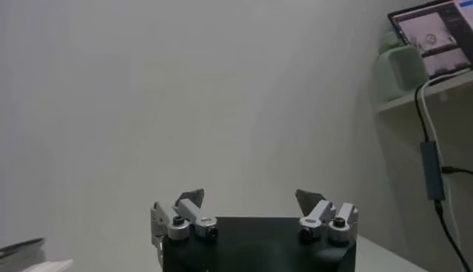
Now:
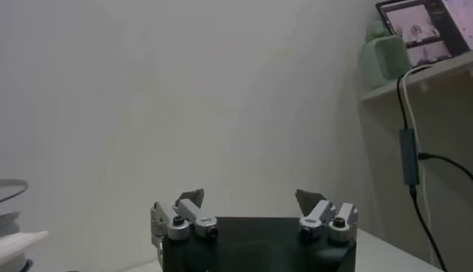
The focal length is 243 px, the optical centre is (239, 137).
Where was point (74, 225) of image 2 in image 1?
[93, 245]
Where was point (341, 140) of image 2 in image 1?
[358, 153]
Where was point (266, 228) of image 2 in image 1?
on the gripper
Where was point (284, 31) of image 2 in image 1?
[296, 46]
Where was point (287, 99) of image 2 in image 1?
[300, 113]
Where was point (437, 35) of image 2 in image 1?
[453, 42]
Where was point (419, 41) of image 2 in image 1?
[435, 49]
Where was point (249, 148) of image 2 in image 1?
[264, 163]
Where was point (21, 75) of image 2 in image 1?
[45, 100]
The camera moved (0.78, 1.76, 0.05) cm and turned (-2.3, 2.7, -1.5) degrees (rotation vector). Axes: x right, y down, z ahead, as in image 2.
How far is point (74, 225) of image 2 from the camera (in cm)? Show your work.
In image 1: (93, 245)
Lens distortion: small
Without the rotation = (93, 245) rotated by (2.3, -2.7, 1.5) degrees = (77, 233)
Shift in y = 233 − 225 = 8 px, too small to triangulate
Depth ≈ 61.3 cm
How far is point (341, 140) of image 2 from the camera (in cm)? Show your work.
In image 1: (358, 153)
Lens distortion: small
Without the rotation = (358, 153) rotated by (2.3, -2.7, 1.5) degrees = (344, 146)
Shift in y = 146 − 140 = 6 px, too small to triangulate
Depth ≈ 71.3 cm
